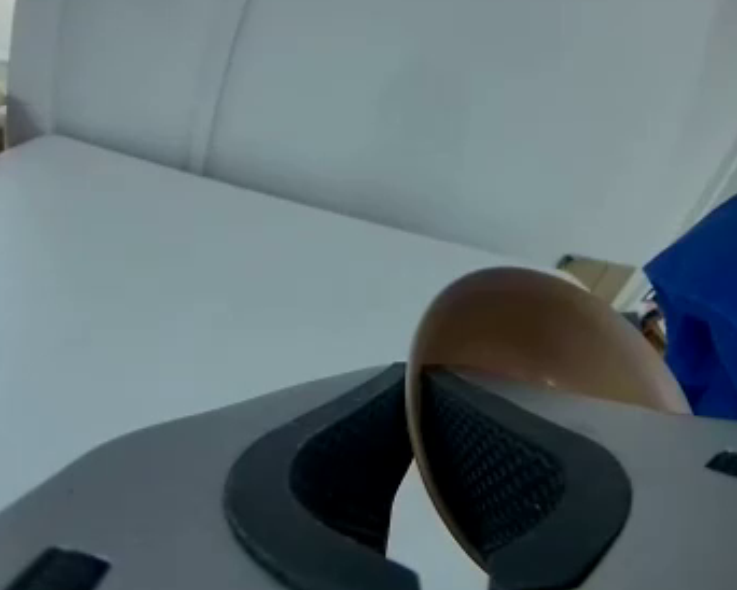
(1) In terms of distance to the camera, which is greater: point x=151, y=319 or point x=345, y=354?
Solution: Point x=345, y=354
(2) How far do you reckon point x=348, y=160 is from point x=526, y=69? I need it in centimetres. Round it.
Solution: 41 centimetres
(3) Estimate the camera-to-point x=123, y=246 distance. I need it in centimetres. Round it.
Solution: 35 centimetres
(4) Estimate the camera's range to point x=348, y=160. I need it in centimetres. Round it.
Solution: 57 centimetres
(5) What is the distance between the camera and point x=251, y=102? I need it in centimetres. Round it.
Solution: 46 centimetres
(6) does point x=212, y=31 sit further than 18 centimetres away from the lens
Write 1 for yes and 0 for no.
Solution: 1
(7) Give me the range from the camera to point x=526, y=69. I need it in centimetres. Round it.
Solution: 49 centimetres
